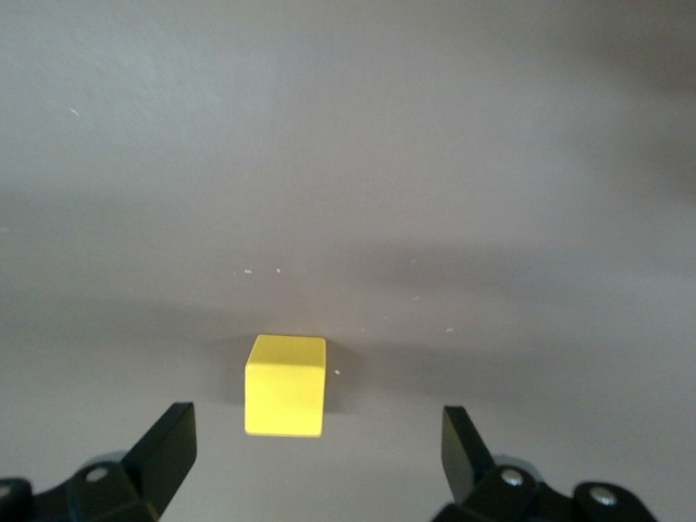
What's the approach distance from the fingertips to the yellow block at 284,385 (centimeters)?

9.4 centimeters

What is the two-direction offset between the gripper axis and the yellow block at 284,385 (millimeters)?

29 millimeters to the left, 27 millimeters down

